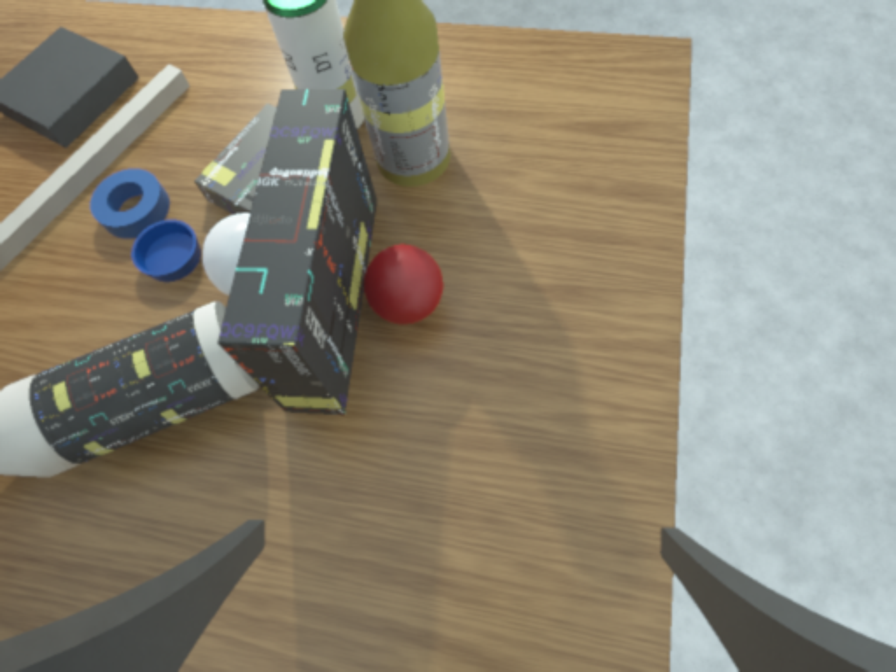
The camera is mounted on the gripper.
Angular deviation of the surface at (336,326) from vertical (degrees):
0
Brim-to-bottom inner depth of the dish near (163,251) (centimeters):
1.3
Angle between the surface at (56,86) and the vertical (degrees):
90
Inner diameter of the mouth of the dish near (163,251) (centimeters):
4.9
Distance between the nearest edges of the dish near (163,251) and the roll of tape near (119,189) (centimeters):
1.0
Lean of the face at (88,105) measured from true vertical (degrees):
1
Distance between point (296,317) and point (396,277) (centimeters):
10.3
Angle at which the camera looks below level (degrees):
65
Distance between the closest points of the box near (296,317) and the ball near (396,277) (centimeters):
0.8
